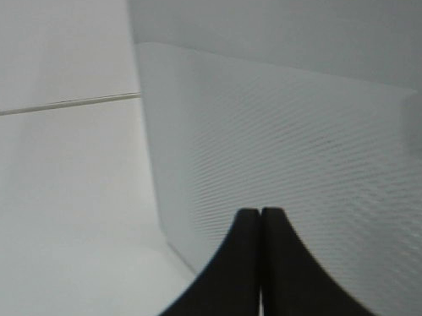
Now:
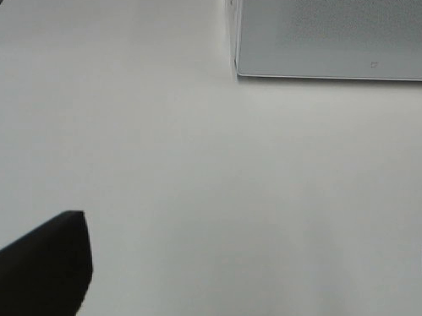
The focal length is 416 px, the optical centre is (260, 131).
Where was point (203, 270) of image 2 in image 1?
out of view
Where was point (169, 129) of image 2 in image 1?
out of view
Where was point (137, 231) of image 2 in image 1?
out of view
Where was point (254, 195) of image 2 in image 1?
out of view
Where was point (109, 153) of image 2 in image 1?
out of view
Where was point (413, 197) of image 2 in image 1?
out of view
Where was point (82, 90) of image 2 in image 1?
out of view
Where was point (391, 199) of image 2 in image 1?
out of view
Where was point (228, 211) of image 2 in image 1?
out of view
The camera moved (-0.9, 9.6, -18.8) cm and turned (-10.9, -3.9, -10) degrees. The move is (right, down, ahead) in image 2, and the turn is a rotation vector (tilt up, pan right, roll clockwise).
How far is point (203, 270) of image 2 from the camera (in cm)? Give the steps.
Match in image 1: out of view, so can't triangulate
Depth by eye ≈ 36.9 cm
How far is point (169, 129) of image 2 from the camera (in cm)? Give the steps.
Match in image 1: out of view, so can't triangulate
Depth by eye ≈ 47.4 cm
